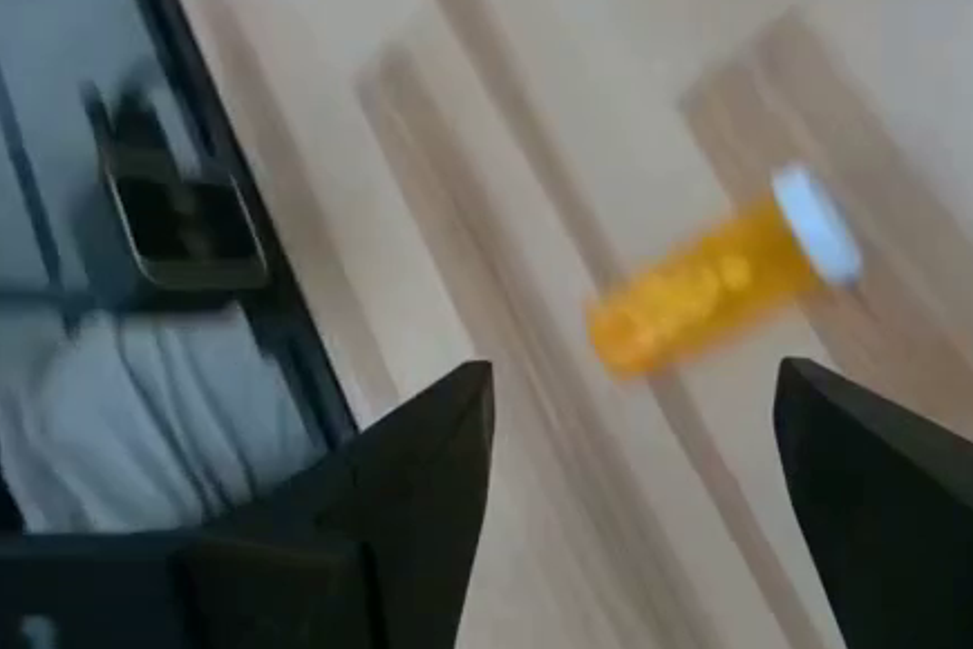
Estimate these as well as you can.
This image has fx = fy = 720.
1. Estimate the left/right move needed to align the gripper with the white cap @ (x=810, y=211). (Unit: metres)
0.040 m right, more or less.
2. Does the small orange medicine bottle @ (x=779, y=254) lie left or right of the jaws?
right
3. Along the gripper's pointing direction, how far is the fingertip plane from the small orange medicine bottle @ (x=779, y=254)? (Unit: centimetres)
Approx. 6.0 cm.
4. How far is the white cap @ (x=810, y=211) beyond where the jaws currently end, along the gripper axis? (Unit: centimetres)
5.0 cm ahead.
